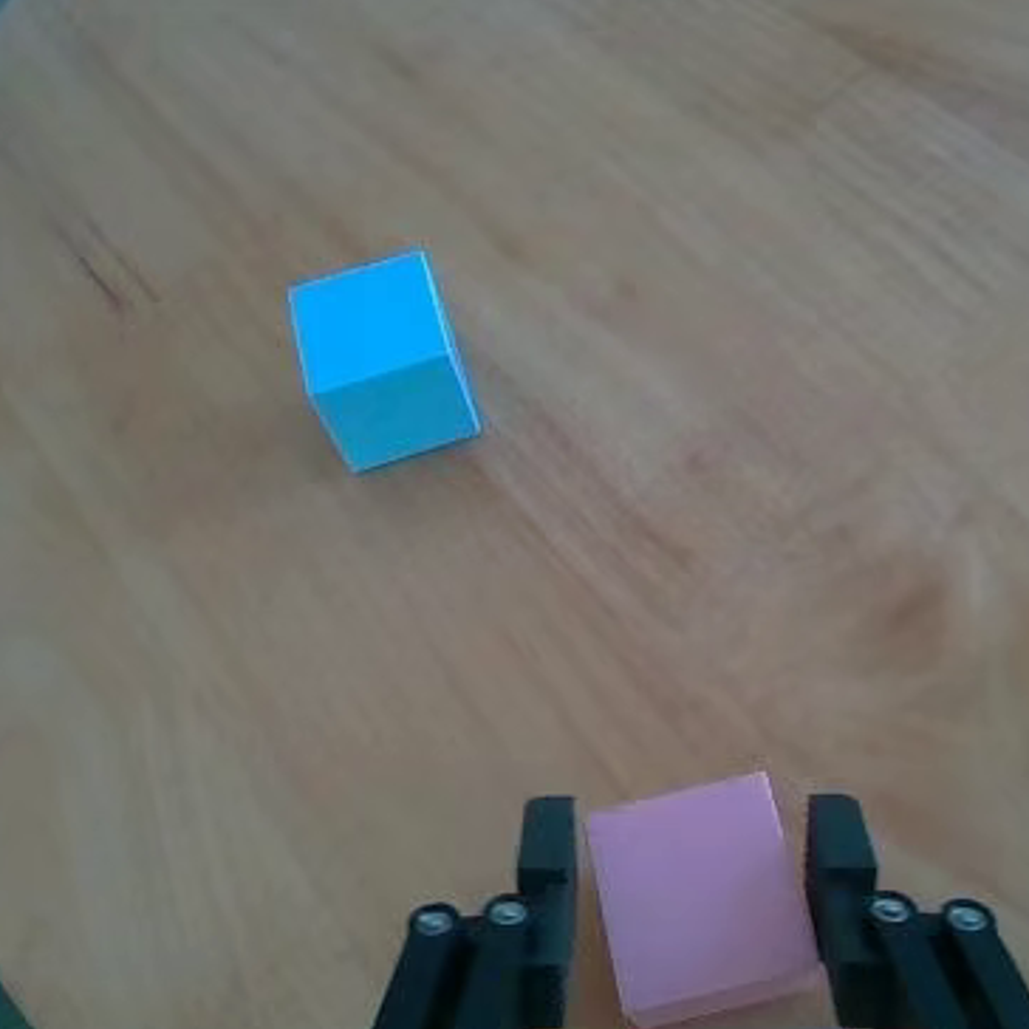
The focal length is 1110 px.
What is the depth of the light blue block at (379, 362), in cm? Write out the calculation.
Physical size ≈ 4.1 cm
Endpoints: (350, 270), (408, 453)
Size in pixels = √((408 - 350)² + (453 - 270)²) = 192 px
Distance = focal length × physical size / size in pixels = 1110 × 4.1 / 192 = 23.7 cm
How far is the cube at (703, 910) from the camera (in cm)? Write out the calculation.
Physical size ≈ 3.3 cm
Endpoints: (675, 792), (726, 1007)
Size in pixels = √((726 - 675)² + (1007 - 792)²) = 221 px
Distance = focal length × physical size / size in pixels = 1110 × 3.3 / 221 = 16.6 cm
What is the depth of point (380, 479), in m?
0.247
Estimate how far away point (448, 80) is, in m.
0.309
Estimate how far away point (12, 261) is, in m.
0.294
